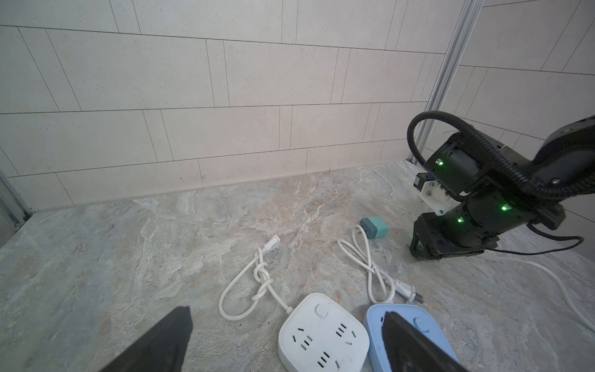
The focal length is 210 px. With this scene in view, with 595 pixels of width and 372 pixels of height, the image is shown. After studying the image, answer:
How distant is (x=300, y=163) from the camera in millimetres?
693

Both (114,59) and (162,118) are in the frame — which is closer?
(114,59)

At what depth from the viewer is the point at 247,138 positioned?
59.4 centimetres

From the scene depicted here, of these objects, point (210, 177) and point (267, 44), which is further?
point (210, 177)

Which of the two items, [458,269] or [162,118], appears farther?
[162,118]

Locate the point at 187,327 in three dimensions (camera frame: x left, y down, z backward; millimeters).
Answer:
(42, 51, -87)

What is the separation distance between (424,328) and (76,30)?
0.740 metres

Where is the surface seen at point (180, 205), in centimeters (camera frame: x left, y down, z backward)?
(26.4, 1.9, -51.5)

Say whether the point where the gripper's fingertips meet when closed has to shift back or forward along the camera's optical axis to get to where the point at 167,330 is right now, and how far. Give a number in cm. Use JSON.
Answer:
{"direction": "back", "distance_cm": 2.1}

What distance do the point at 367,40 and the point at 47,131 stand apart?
2.597ft

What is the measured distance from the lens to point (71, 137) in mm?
460

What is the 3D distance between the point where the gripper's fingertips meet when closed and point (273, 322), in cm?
24.0

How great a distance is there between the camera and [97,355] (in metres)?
0.261

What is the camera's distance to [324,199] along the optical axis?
1.846 ft

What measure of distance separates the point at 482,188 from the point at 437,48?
60.9cm

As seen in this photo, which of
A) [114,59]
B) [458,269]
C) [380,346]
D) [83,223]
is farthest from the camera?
[83,223]

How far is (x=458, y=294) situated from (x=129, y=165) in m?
0.751

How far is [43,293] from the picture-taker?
322 millimetres

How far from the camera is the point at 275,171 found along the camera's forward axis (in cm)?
67.7

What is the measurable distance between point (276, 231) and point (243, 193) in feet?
0.561

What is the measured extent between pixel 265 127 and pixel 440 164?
43.9 centimetres

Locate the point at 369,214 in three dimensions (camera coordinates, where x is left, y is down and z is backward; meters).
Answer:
(-0.206, 0.040, -0.518)

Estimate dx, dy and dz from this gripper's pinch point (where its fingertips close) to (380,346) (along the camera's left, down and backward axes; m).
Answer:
(-0.116, 0.121, -0.161)

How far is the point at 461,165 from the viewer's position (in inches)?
10.75

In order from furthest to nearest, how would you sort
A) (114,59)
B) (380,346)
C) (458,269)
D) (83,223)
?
(83,223) → (114,59) → (458,269) → (380,346)

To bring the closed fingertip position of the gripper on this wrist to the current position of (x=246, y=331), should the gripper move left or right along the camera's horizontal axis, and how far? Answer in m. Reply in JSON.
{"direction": "left", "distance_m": 0.056}

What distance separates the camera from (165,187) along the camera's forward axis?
22.95 inches
